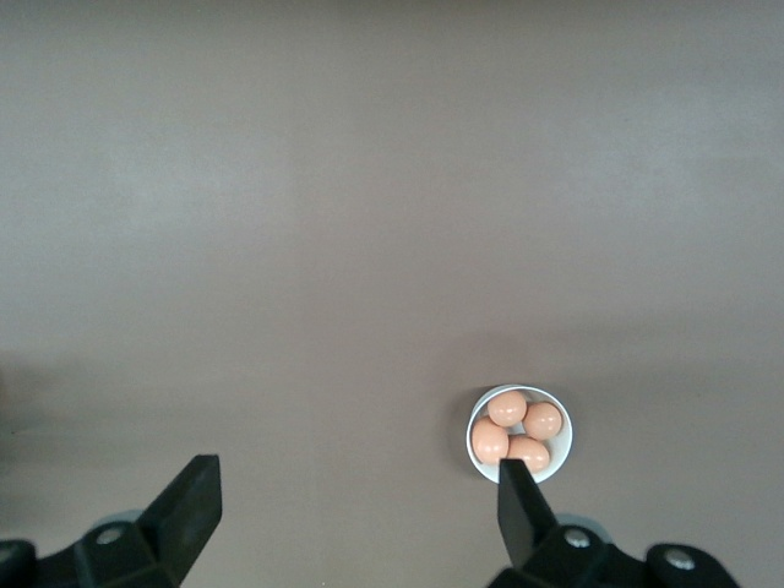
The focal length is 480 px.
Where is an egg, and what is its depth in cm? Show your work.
Position in the image: (488, 437)
Opposite edges: (477, 457), (499, 426)
Size in pixels = √((499 - 477)² + (457 - 426)²) = 38 px
True size ≈ 4.2 cm
Distance = focal length × true size / size in pixels = 480 × 4.2 / 38 = 53.1 cm
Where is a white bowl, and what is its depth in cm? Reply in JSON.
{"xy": [559, 446], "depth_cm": 53.4}
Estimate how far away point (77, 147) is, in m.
0.53
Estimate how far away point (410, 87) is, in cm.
52.3
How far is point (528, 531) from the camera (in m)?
0.12
